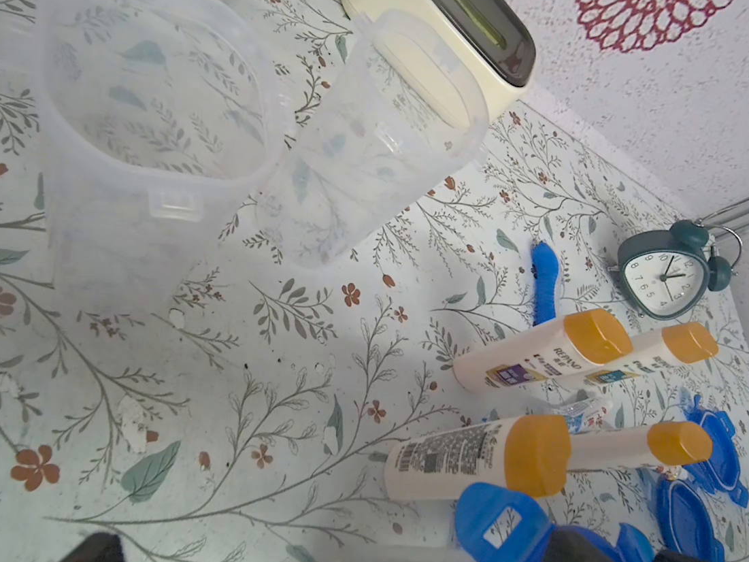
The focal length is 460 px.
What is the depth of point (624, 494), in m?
0.412
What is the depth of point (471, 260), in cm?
40.7
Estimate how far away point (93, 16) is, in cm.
16.3
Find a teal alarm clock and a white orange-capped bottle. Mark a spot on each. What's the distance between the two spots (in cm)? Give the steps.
Teal alarm clock: at (670, 270), depth ≈ 50.6 cm
White orange-capped bottle: at (575, 343), depth ≈ 29.1 cm
Offset in the image plane ≈ 22.2 cm
Depth offset = 50.6 - 29.1 = 21.5 cm
Distance = √(offset in the image plane² + depth offset²) = √(22.2² + 21.5²) = 30.9 cm
